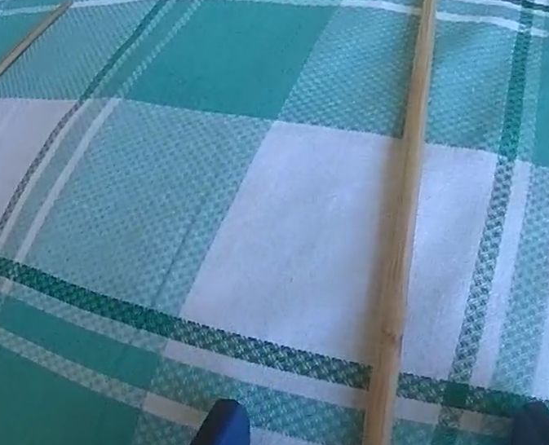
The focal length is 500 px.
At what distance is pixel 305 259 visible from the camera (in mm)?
143

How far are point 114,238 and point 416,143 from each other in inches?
4.07

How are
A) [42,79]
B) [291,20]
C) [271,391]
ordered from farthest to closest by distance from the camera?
1. [42,79]
2. [291,20]
3. [271,391]

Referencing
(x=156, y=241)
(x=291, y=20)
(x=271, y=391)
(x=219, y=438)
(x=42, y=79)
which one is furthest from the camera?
(x=42, y=79)

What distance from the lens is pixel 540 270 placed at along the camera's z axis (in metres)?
0.126

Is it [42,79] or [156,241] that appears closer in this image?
[156,241]

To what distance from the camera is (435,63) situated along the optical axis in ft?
0.573

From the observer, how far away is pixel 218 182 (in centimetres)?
16.4

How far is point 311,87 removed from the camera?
0.589 ft

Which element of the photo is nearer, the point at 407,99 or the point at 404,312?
the point at 404,312

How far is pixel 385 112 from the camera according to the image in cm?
16.6

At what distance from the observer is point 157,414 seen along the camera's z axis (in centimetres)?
12.8

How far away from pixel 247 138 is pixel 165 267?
0.053m

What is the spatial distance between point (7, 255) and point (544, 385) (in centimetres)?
18.2

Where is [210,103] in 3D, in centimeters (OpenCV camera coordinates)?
(-2.5, -4.5, 18.5)

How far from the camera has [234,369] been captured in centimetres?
13.1

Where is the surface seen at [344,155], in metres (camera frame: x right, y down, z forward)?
(0.022, -0.022, 0.160)

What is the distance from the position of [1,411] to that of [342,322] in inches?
4.49

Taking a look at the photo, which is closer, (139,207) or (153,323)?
(153,323)

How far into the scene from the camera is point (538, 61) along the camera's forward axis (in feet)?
0.550

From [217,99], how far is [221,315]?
0.085m

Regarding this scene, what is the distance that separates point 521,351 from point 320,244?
0.064 meters

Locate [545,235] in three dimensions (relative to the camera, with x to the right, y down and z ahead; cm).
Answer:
(7.8, 0.3, 13.1)
